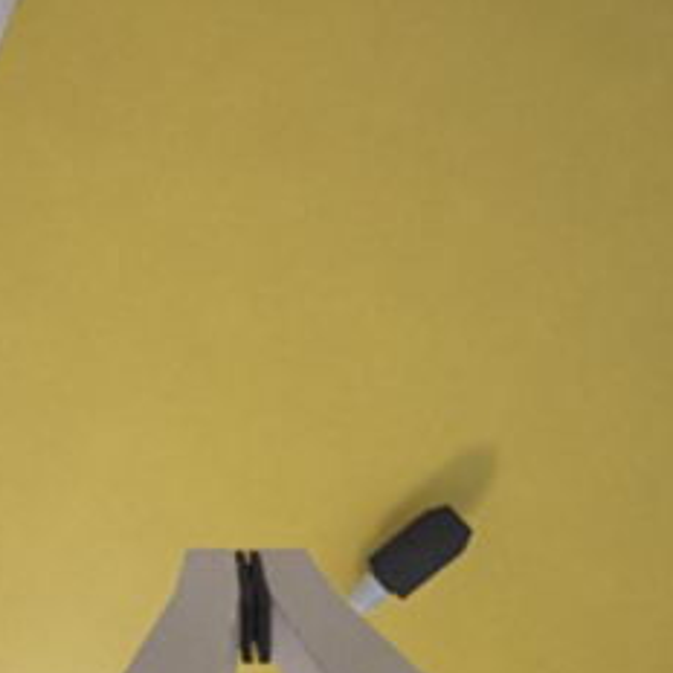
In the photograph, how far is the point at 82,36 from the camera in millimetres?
181

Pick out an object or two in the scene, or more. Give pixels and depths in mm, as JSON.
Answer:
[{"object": "plug", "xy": [410, 558], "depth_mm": 199}]

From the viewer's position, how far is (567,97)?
0.209 meters

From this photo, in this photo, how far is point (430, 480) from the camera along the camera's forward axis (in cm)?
21.5

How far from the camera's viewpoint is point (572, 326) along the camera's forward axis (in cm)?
21.7

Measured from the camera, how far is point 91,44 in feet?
0.596
